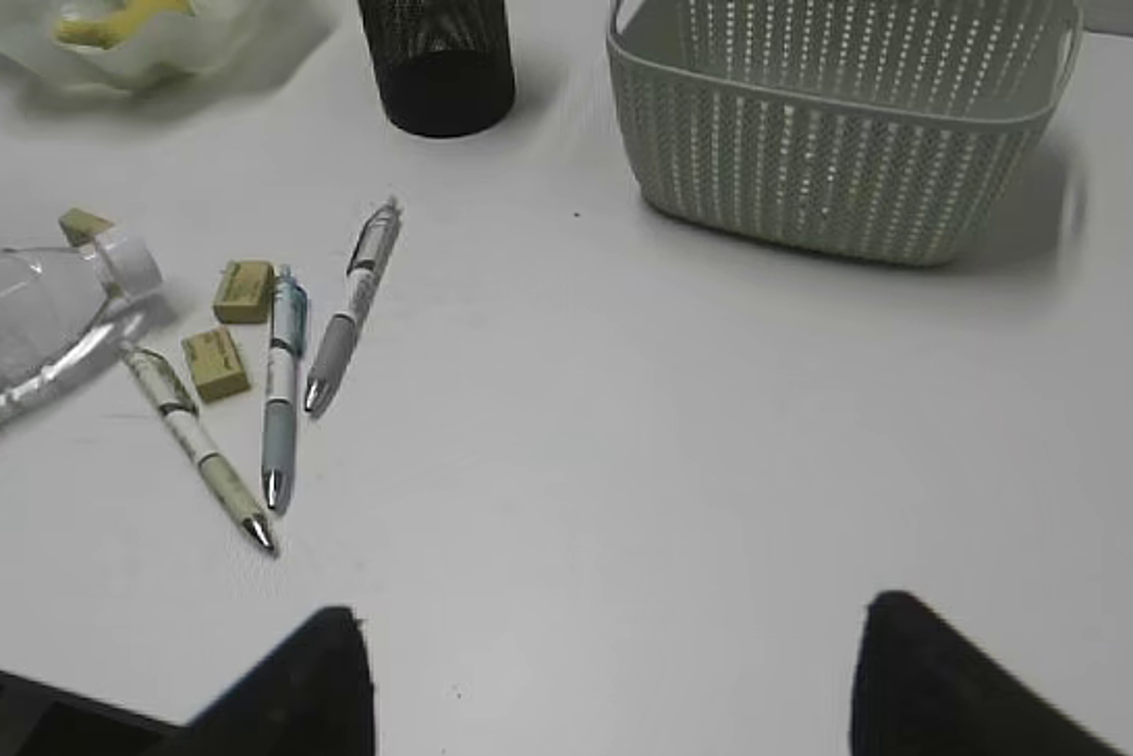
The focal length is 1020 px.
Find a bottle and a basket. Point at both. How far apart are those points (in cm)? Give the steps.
Bottle: at (48, 316), depth ≈ 48.0 cm
Basket: at (864, 129), depth ≈ 43.2 cm
Difference in the image plane ≈ 37.7 cm
Depth difference = 48.0 − 43.2 = 4.8 cm
Total distance = √(difference in the image plane² + depth difference²) = √(37.7² + 4.8²) = 38.0 cm
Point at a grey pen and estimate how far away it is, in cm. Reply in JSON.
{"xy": [380, 233], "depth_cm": 51.6}
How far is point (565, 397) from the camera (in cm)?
45.0
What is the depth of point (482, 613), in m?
0.383
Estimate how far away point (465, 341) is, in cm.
47.2
